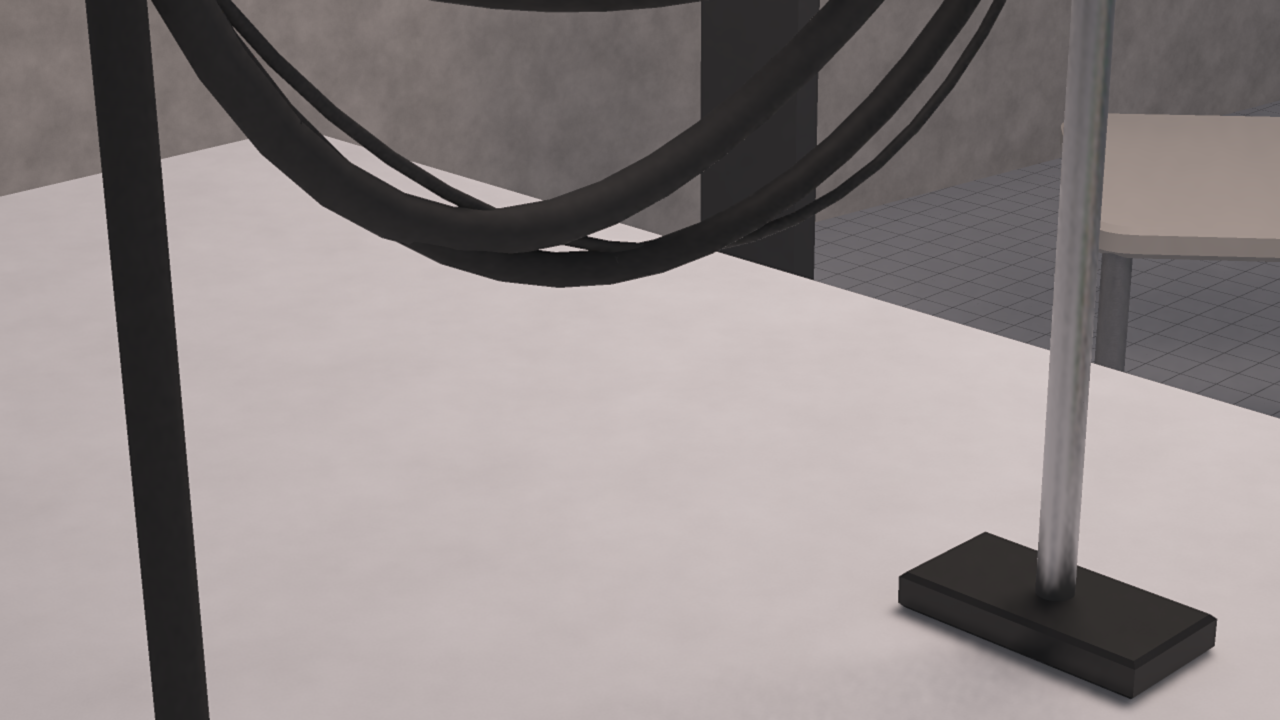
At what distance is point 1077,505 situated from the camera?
79.9cm

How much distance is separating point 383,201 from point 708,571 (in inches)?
14.40

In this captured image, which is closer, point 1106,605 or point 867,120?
point 867,120

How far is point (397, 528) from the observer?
0.91 metres

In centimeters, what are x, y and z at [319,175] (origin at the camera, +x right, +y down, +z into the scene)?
(-7.4, -4.3, 51.9)

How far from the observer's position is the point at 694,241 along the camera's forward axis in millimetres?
621

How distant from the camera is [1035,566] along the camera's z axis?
83.7cm

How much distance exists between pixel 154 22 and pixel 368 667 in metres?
2.09

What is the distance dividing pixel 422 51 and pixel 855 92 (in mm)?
837

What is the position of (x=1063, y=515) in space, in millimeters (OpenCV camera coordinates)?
(151, 56, 798)

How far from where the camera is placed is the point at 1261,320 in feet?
10.30

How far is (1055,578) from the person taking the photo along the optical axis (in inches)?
31.77

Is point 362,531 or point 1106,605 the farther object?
point 362,531

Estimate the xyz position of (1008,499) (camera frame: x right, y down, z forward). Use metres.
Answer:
(0.153, 0.058, 0.929)

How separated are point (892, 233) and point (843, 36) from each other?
2.91 m

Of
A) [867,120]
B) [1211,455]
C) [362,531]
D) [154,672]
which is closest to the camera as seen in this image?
[154,672]

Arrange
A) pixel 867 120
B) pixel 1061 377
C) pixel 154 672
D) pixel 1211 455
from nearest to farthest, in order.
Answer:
pixel 154 672
pixel 867 120
pixel 1061 377
pixel 1211 455

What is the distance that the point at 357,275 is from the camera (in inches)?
47.54

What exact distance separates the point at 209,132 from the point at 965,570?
2157mm

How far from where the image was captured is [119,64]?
47.4 centimetres

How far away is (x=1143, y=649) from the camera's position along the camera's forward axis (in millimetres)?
776

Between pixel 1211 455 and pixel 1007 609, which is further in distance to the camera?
pixel 1211 455

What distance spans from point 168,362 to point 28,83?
2.29 meters
